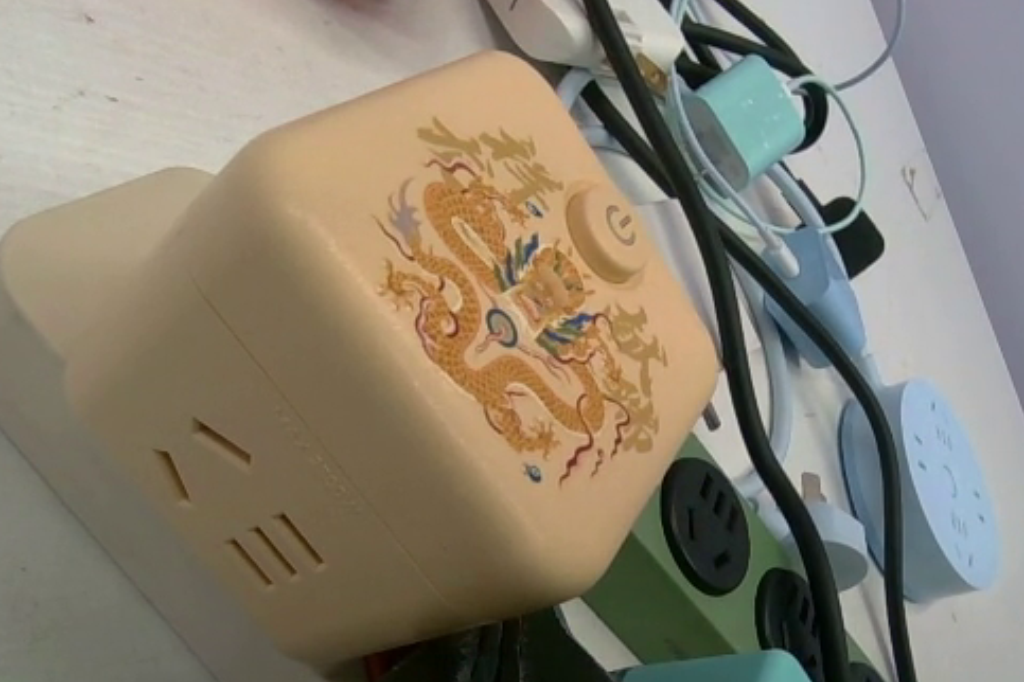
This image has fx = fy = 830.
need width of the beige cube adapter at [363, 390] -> approximately 2.1 inches
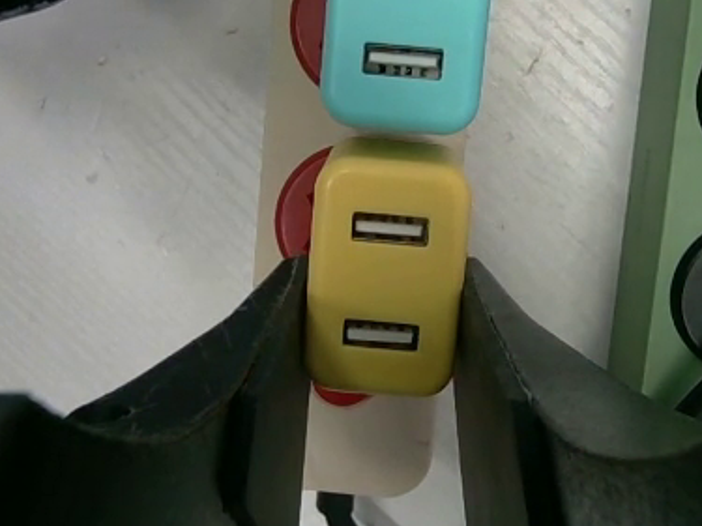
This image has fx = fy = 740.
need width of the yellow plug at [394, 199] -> approximately 1.0 inches
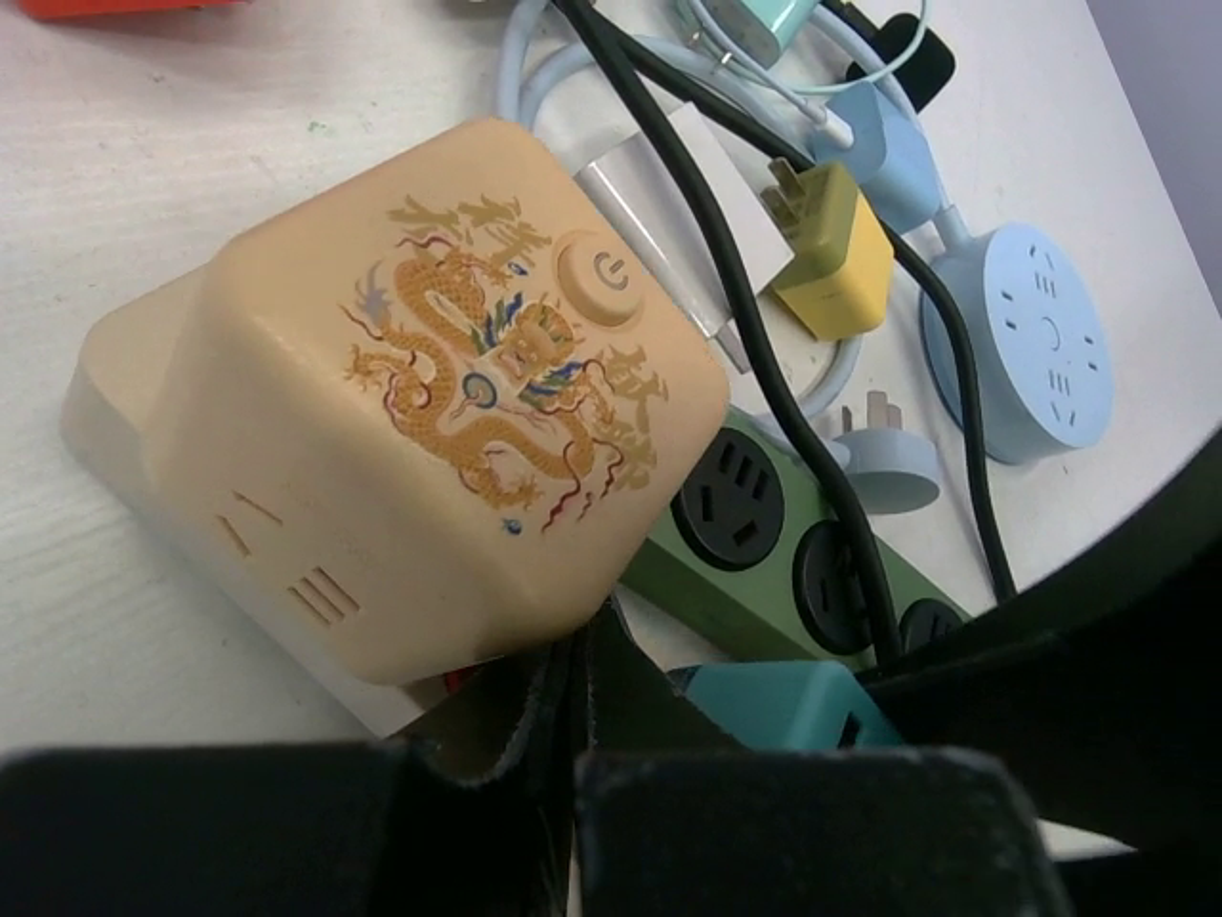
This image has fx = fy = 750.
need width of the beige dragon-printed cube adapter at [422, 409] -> approximately 3.2 inches
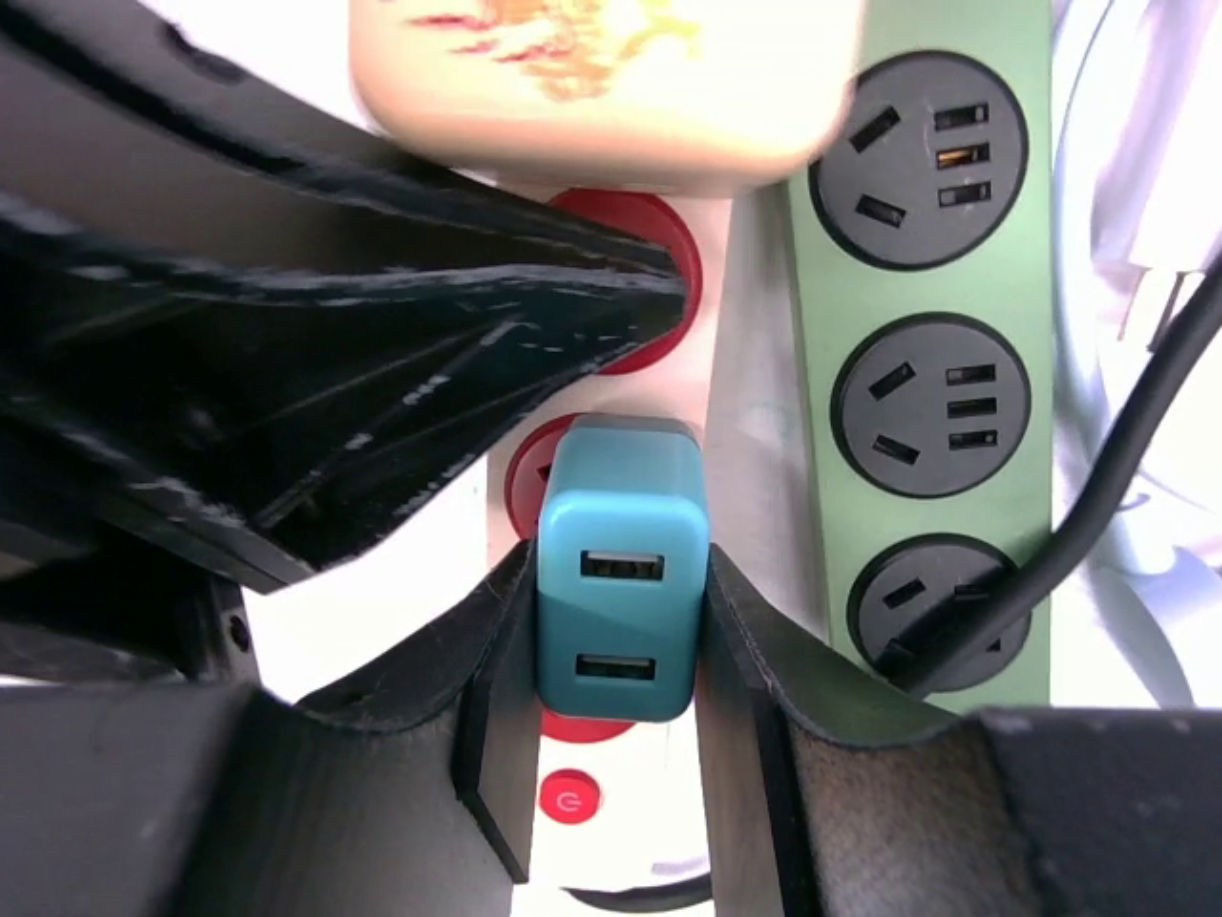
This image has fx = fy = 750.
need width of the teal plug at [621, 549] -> approximately 1.0 inches
